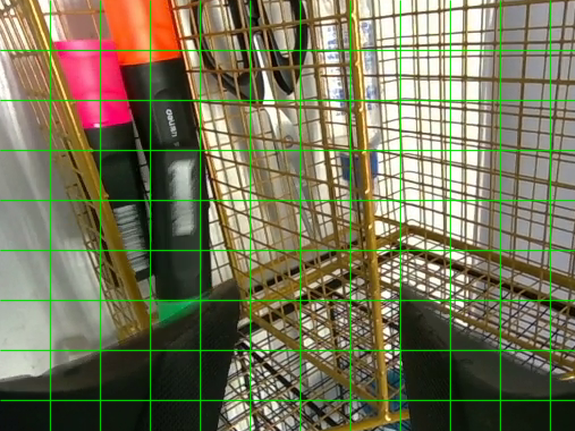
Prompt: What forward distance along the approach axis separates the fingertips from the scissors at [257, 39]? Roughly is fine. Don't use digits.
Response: thirteen centimetres

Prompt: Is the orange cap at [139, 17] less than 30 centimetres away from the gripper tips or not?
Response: yes

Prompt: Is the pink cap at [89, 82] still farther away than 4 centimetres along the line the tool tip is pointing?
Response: yes

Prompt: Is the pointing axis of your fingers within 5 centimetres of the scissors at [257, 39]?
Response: yes

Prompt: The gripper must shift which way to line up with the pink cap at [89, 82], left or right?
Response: left

